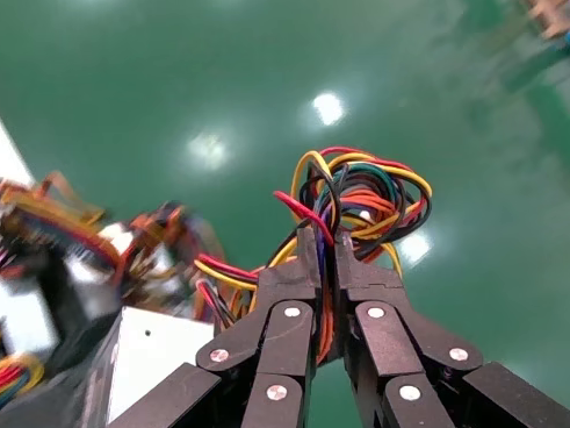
depth reading for the point at (84, 254):
386 mm.
the point at (360, 271) depth:
137 mm.
distance camera to the point at (168, 308):
391 mm.
